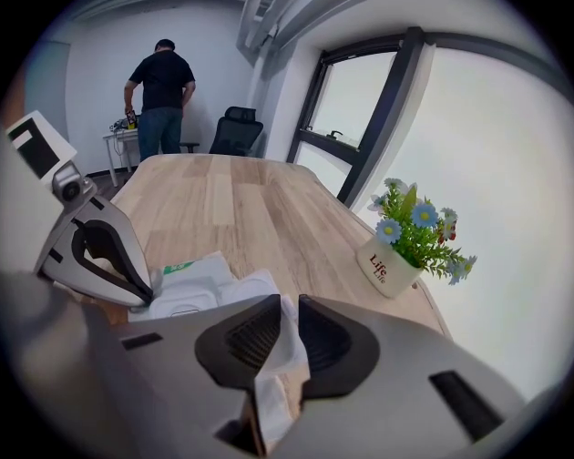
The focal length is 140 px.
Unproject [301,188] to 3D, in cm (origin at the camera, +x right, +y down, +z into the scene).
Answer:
(4.9, -14.2, 46.8)

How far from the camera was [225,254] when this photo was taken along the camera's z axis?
0.20 meters

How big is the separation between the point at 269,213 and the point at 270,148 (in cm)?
126.1

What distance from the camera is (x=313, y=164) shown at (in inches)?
45.06

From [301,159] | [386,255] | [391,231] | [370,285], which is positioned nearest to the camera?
[391,231]

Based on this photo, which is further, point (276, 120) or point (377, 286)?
point (276, 120)

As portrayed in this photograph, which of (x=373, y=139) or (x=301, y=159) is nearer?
(x=373, y=139)

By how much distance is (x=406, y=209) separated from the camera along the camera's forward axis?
0.20 meters

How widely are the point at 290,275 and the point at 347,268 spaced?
0.12 meters

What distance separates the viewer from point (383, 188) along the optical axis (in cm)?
64.1

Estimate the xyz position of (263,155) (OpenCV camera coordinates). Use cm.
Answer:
(-25.4, -80.3, 137.5)

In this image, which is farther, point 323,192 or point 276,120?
point 276,120

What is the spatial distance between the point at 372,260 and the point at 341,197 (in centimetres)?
65.6

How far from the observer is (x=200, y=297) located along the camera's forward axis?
0.11 m

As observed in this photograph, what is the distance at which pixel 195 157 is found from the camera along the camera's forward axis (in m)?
0.48

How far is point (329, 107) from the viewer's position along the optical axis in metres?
0.91

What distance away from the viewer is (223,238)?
0.22 metres

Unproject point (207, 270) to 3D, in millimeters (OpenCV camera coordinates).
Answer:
(-86, 44, 133)

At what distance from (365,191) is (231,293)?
0.86 m

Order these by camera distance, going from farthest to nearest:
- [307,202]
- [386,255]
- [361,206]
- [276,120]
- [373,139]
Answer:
[276,120] → [361,206] → [373,139] → [307,202] → [386,255]

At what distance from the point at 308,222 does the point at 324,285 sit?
6.28 inches

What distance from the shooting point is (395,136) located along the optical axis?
512 millimetres

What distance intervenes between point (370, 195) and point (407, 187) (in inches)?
23.10
